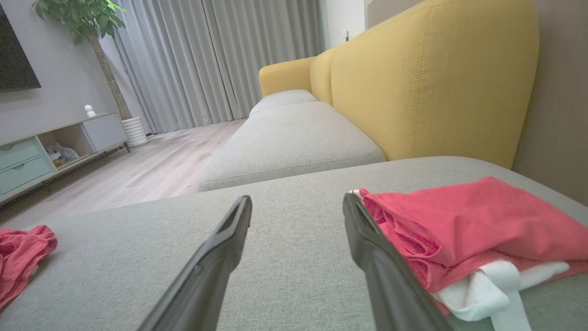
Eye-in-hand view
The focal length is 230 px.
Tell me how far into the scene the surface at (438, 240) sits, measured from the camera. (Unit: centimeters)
The camera is 18.6 cm from the surface at (438, 240).

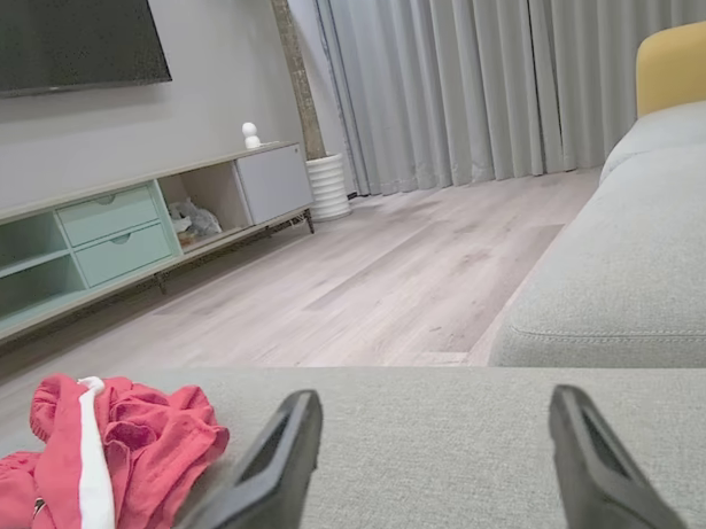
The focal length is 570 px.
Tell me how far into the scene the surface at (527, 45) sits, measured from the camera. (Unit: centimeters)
The camera is 345.9 cm from the surface at (527, 45).

